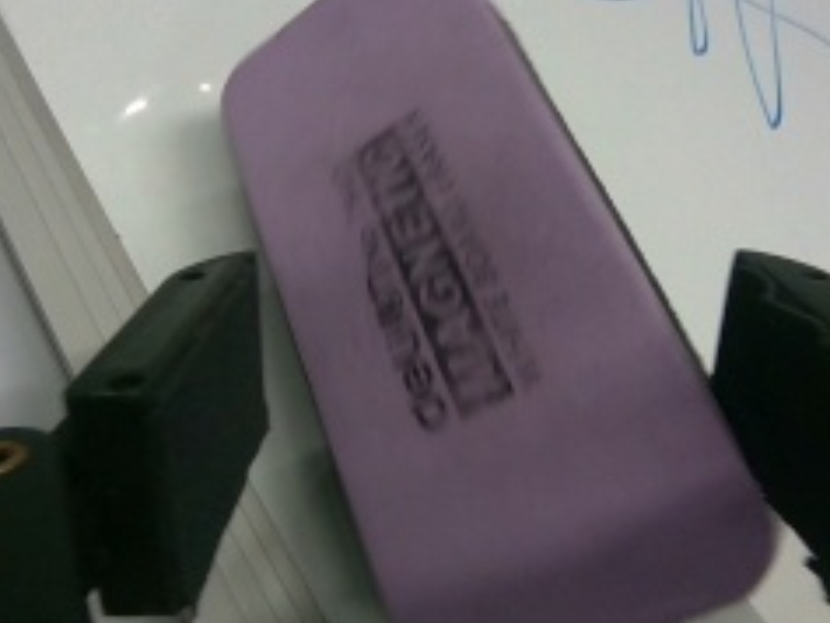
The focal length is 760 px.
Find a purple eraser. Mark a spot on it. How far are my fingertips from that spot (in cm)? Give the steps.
Where the fingertips would meet: at (485, 331), depth: about 11.4 cm
Purple eraser: at (562, 516), depth: about 8.6 cm
Ahead = object depth - fingertip depth = 8.6 - 11.4 = -2.8 cm
Right of the fingertips: about 0.7 cm
Down from the fingertips: about 1.9 cm
Distance = sqrt(ahead^2 + right^2 + down^2) = sqrt((-2.8)^2 + 0.7^2 + 1.9^2) = 3.5 cm
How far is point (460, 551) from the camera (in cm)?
9.0
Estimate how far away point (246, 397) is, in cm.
9.3
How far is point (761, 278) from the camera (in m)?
0.087
